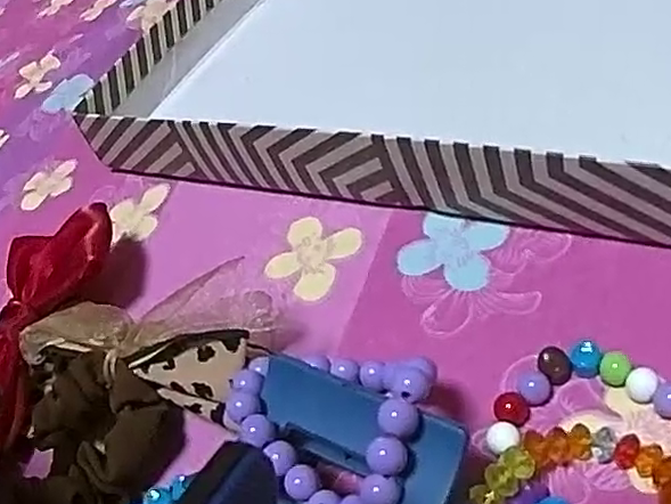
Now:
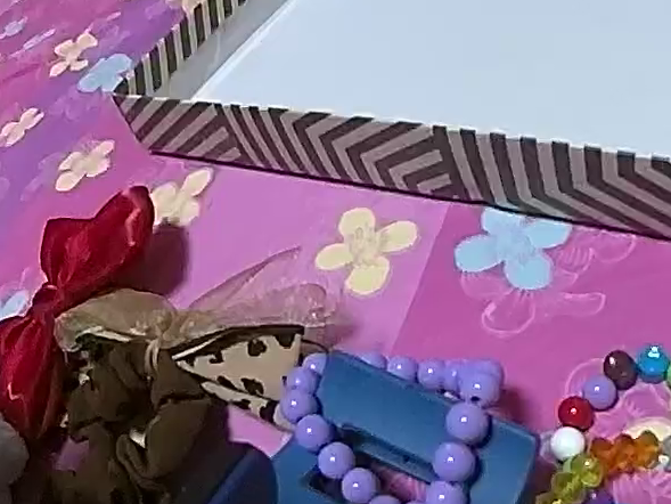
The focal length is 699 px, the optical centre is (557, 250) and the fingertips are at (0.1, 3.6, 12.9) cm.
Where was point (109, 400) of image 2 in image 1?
[71, 409]
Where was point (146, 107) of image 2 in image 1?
[104, 126]
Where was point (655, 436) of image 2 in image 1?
[587, 428]
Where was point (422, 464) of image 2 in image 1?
[359, 460]
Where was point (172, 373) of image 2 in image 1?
[129, 381]
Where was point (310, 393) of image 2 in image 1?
[254, 395]
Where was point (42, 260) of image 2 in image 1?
[8, 277]
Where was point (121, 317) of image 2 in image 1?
[80, 329]
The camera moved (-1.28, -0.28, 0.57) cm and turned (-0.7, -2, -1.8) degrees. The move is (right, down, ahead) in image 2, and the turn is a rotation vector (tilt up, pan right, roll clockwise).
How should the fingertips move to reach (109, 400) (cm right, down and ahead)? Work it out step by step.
Match in image 1: (71, 409)
Lens distortion: too large to triangulate
Depth ≈ 18.7 cm
Right of the camera ≈ -14.4 cm
Down from the camera ≈ 4.8 cm
Offset = (right, down, depth) - fingertips = (-14.4, 4.8, 18.7) - (0.1, 3.6, 12.9) = (-14.5, 1.2, 5.8) cm
If I closed now, would that point be between the fingertips? no
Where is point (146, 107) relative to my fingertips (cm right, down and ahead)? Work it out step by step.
Match in image 1: (104, 126)
Lens distortion: too large to triangulate
Depth ≈ 26.7 cm
Right of the camera ≈ -18.3 cm
Down from the camera ≈ -6.3 cm
Offset = (right, down, depth) - fingertips = (-18.3, -6.3, 26.7) - (0.1, 3.6, 12.9) = (-18.4, -9.9, 13.8) cm
If I closed now, would that point be between the fingertips? no
